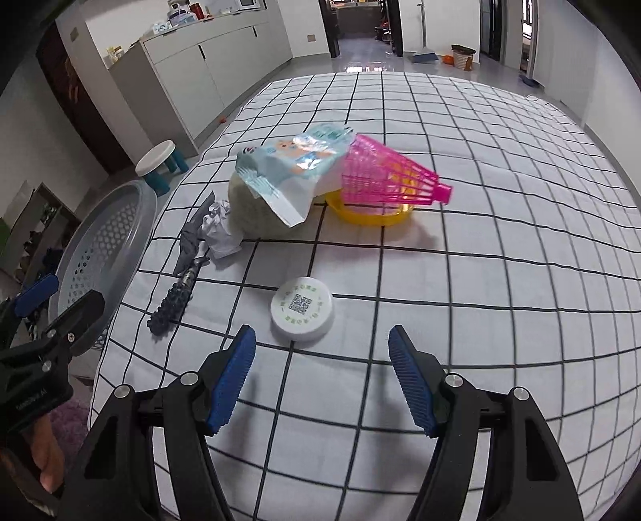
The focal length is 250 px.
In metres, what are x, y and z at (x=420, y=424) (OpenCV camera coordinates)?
(0.034, 0.052, 0.069)

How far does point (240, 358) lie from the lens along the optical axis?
0.096 meters

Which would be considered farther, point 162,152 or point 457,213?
point 162,152

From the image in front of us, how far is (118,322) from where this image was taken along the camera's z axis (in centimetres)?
17.4

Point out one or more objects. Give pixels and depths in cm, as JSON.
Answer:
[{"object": "dark beaded handle", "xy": [176, 296], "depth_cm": 16.4}, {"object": "crumpled white paper", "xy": [218, 232], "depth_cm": 17.4}, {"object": "pink plastic cone basket", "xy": [388, 176], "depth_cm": 13.6}, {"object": "beige twine ball", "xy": [256, 209], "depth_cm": 15.6}, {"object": "blue-white plastic package", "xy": [292, 164], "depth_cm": 12.8}, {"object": "yellow bowl", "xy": [372, 212], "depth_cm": 17.7}]

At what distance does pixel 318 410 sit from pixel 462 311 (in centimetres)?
10.4

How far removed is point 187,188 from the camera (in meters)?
0.246

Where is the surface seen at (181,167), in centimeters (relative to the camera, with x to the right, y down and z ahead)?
(-78.0, -58.6, 111.4)

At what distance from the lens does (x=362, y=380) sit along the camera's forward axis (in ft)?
0.417

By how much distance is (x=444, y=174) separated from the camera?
190mm

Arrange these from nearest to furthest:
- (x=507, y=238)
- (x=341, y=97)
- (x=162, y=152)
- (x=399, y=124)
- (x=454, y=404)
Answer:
(x=454, y=404) → (x=507, y=238) → (x=399, y=124) → (x=341, y=97) → (x=162, y=152)

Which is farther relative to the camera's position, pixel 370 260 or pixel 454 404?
pixel 370 260

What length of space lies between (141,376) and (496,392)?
25.1 cm

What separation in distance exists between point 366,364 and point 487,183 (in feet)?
0.628

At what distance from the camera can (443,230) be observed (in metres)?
0.165

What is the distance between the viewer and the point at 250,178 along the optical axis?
132 mm

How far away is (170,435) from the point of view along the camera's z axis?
47mm

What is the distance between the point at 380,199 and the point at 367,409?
123 millimetres
